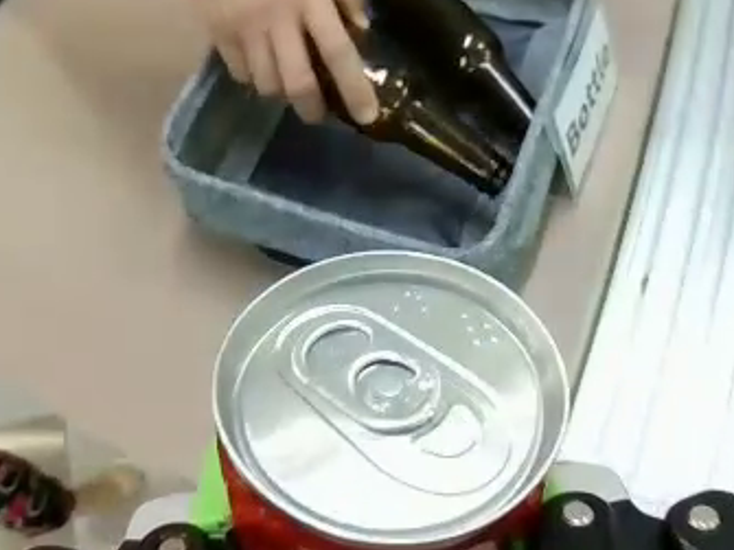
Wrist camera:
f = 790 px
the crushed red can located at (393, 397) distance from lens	113 millimeters
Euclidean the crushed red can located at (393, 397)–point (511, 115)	432 millimeters
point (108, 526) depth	1046 millimeters
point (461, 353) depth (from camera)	118 millimeters
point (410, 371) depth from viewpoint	116 millimeters
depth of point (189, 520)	118 millimeters
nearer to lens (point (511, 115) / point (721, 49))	point (511, 115)
